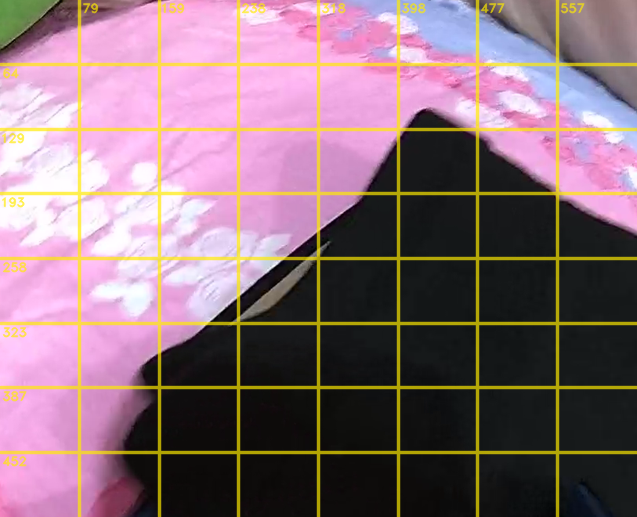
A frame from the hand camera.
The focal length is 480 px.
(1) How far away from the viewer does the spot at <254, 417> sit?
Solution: 10.5 cm
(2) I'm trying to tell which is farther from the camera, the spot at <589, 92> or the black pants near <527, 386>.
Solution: The spot at <589, 92>
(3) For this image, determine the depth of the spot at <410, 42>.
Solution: 35.5 cm
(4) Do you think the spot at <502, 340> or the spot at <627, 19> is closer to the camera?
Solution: The spot at <502, 340>
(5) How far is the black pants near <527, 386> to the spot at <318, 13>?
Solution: 34.8 cm
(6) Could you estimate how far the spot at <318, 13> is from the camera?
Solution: 36.7 cm
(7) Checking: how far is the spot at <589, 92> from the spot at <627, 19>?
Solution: 8.2 cm
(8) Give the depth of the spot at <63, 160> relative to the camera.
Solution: 19.1 cm
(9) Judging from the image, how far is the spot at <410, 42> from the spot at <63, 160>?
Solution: 27.6 cm
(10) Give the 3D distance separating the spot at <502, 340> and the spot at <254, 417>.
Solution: 7.5 cm
